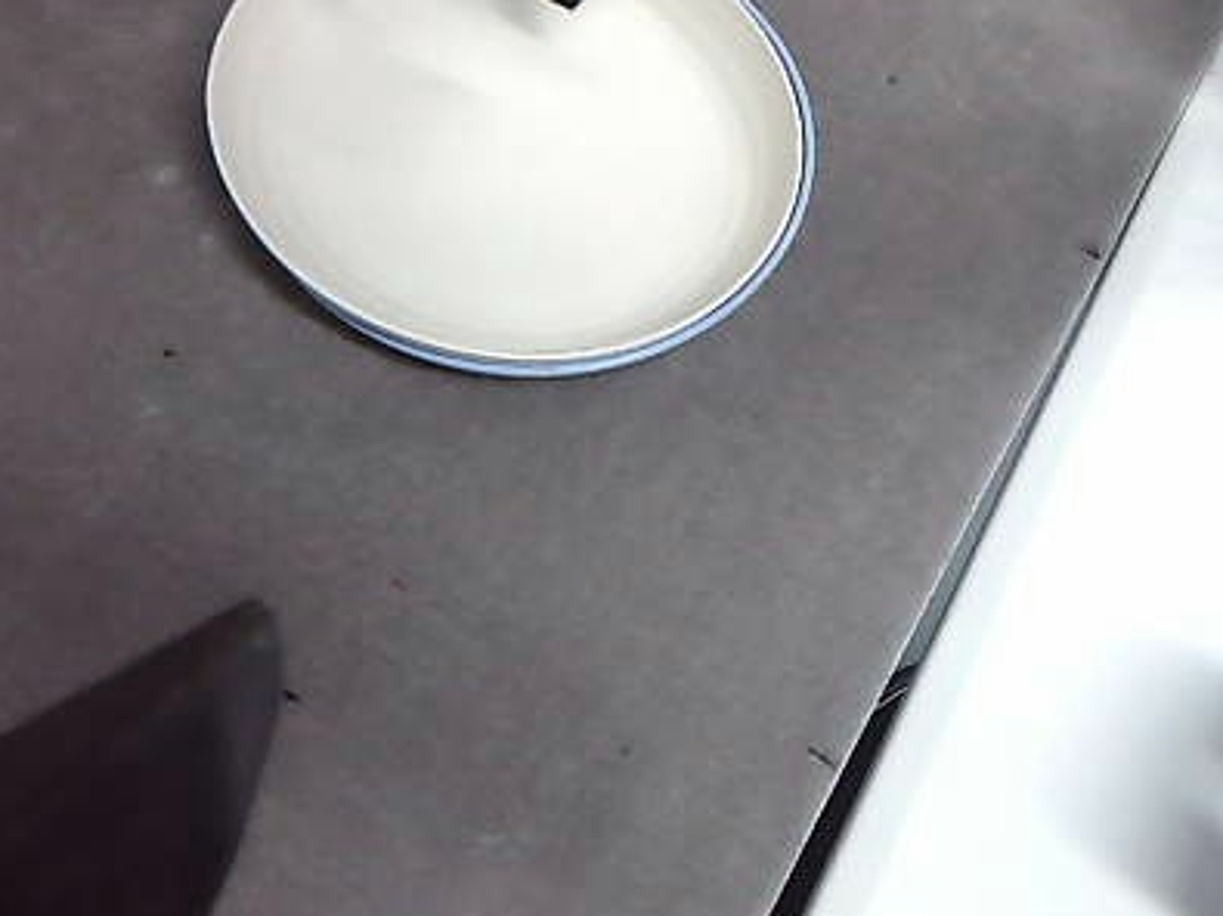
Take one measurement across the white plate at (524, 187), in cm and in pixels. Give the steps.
Real size ≈ 21.2 cm
Edges: (218, 38), (792, 235)
Size in pixels = √((792 - 218)² + (235 - 38)²) = 607 px
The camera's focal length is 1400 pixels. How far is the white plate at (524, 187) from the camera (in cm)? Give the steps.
Distance from the camera = focal length × real size / size in pixels = 1400 × 21.2 / 607 = 48.9 cm
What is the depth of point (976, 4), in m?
0.601
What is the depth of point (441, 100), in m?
0.520
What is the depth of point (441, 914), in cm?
39.3
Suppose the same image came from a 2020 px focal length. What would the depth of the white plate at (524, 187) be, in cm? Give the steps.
Distance from the camera = focal length × real size / size in pixels = 2020 × 21.2 / 607 = 70.6 cm
